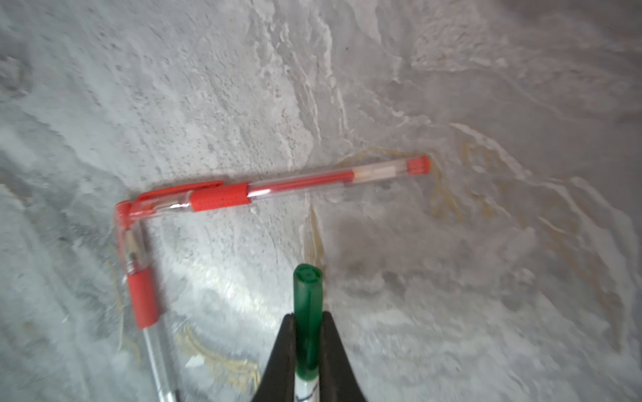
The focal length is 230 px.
**Question:** Give me the range from the camera to the spot at pixel (125,366).
**Answer:** about 14.0 cm

**Question:** Is the spot at pixel (244,382) more distant from the camera than 20 cm?
**Answer:** no

**Question:** Check whether the spot at pixel (503,37) lies at a greater depth than the spot at pixel (126,258).
**Answer:** no

